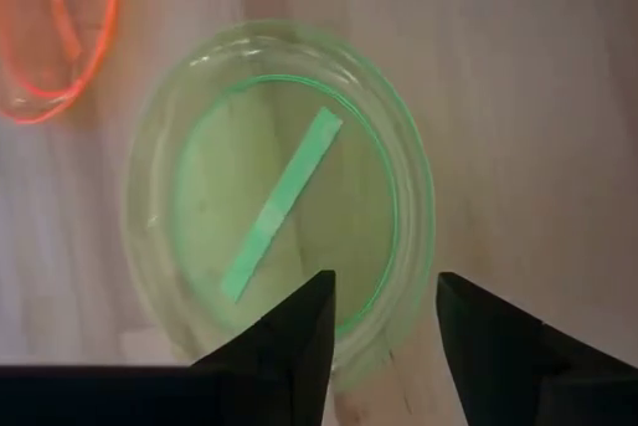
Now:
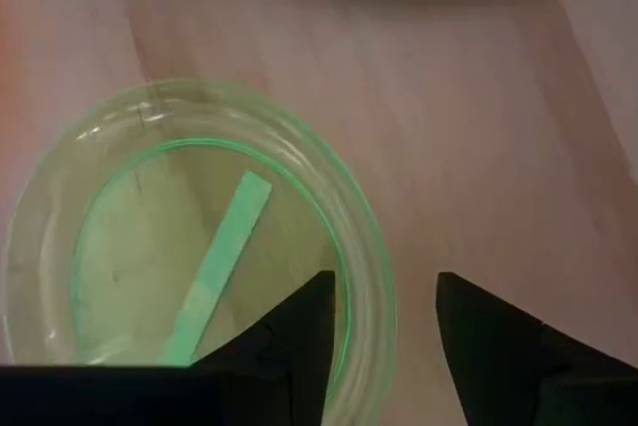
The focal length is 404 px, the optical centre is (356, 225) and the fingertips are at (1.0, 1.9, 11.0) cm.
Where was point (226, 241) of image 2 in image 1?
[297, 168]
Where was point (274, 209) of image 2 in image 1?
[342, 141]
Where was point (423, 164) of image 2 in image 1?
[476, 111]
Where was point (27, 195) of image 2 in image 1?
[147, 114]
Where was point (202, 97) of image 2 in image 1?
[292, 37]
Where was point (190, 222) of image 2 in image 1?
[268, 150]
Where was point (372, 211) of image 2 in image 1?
[425, 150]
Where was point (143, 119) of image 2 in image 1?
[242, 53]
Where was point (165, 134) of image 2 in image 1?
[258, 69]
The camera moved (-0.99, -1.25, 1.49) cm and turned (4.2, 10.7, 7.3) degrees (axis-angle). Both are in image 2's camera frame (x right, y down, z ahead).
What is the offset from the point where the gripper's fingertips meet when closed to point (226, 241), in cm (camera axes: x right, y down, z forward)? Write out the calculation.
In image 1: (297, 168)
Lens distortion: small
Without the rotation = (297, 168) rotated by (-4.2, -10.7, -7.3) degrees = (212, 209)
Parallax in y = 209 - 241 = -32 px
Pixels from centre = 209 - 225 = -16 px
Depth = (focal length * move down - pixels from centre * move ahead) / parallax = (404 * (-1.25) - (-16) * 1.49) / (-32) = (-505 - (-23.84)) / (-32) = -481.16 / (-32) = 15.0 cm
Right of the camera = (x - centre x) * depth / focal length = (226 - 356) * 15.0 / 404 = -4.8 cm
Down from the camera = (y - centre y) * depth / focal length = (241 - 225) * 15.0 / 404 = 0.6 cm
From the fingertips = (right, down, depth) - fingertips = (-4.8, 0.6, 15.0) - (1.0, 1.9, 11.0) = (-5.8, -1.3, 4.0) cm
Between the fingers? no
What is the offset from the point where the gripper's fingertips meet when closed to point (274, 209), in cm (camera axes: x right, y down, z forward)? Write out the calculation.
In image 1: (342, 141)
Lens distortion: small
Without the rotation = (342, 141) rotated by (-4.2, -10.7, -7.3) degrees = (257, 177)
Parallax in y = 177 - 209 = -32 px
Pixels from centre = 177 - 225 = -48 px
Depth = (focal length * move down - pixels from centre * move ahead) / parallax = (404 * (-1.25) - (-48) * 1.49) / (-32) = (-505 - (-71.52)) / (-32) = -433.48 / (-32) = 13.5 cm
Right of the camera = (x - centre x) * depth / focal length = (274 - 356) * 13.5 / 404 = -2.7 cm
Down from the camera = (y - centre y) * depth / focal length = (209 - 225) * 13.5 / 404 = -0.5 cm
From the fingertips = (right, down, depth) - fingertips = (-2.7, -0.5, 13.5) - (1.0, 1.9, 11.0) = (-3.7, -2.4, 2.5) cm
Between the fingers? no
